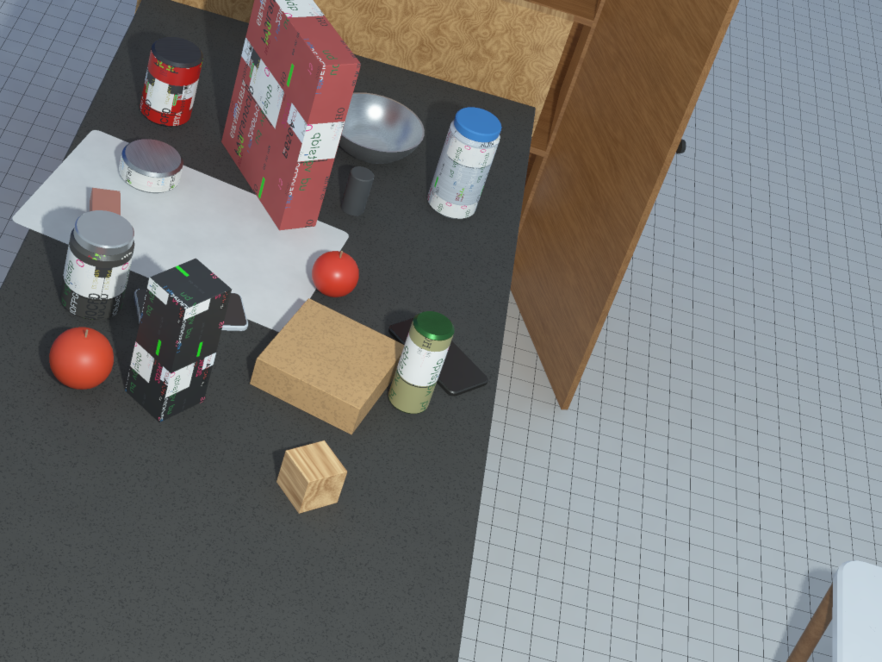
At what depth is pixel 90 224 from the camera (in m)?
2.325

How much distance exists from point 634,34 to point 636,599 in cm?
102.2

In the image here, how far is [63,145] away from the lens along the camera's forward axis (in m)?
3.943

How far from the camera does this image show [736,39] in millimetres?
5068

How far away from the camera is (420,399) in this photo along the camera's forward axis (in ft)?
7.820

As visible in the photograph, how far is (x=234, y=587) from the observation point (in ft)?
6.917

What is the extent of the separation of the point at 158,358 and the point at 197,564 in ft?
0.852

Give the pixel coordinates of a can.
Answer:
(170,81)

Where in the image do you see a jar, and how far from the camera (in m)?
(464, 163), 2.676 m

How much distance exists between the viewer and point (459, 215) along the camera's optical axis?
2.736 m

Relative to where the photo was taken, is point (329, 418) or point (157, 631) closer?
point (157, 631)

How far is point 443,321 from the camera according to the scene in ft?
7.688

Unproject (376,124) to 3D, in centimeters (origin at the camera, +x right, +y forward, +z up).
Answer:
(-9.6, 285.2, 31.0)

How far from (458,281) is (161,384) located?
21.54 inches

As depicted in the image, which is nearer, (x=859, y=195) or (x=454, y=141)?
(x=454, y=141)

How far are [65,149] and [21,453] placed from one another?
1856mm

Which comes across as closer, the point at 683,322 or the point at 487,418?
the point at 487,418

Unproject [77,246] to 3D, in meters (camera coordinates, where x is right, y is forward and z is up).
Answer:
(-0.444, 2.316, 0.103)

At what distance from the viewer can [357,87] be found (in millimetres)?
2941
